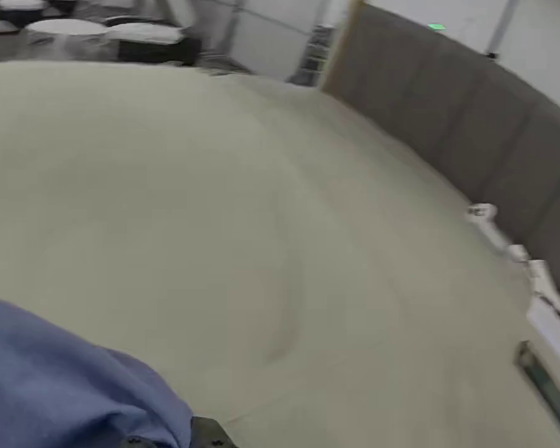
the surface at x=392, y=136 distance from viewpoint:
103 centimeters
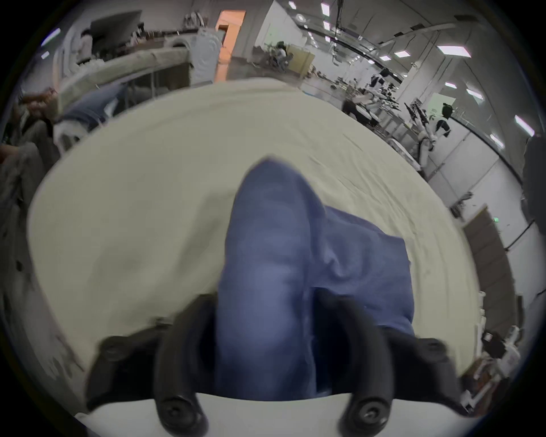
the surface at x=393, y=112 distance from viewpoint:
264 centimeters
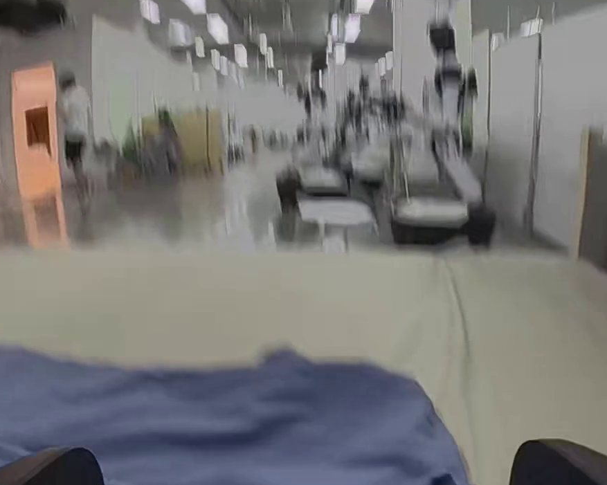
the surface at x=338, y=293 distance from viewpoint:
79 centimeters
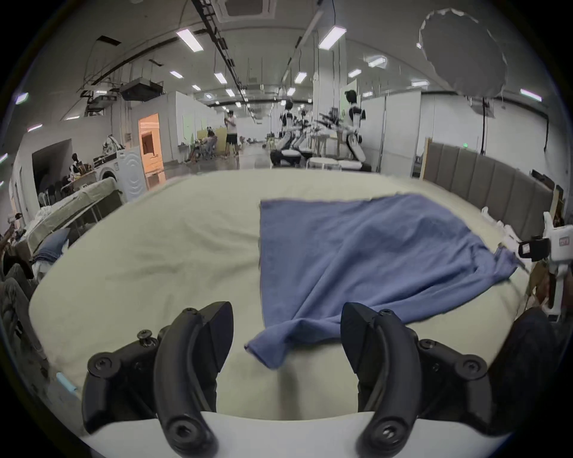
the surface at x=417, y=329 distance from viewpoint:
15 centimeters
